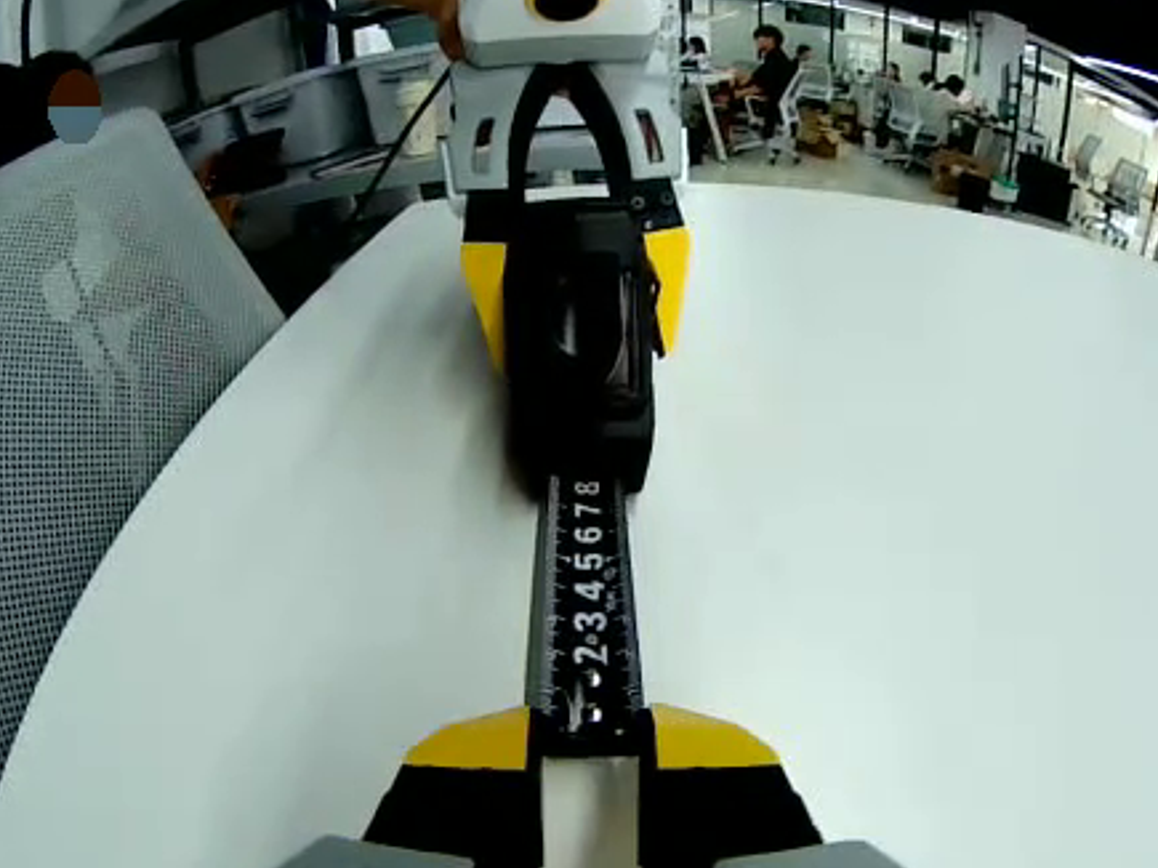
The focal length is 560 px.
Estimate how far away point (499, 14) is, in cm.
15.3
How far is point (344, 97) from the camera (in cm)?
108.5
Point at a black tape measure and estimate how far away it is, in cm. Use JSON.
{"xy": [584, 658], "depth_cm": 13.0}
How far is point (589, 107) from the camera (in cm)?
20.1
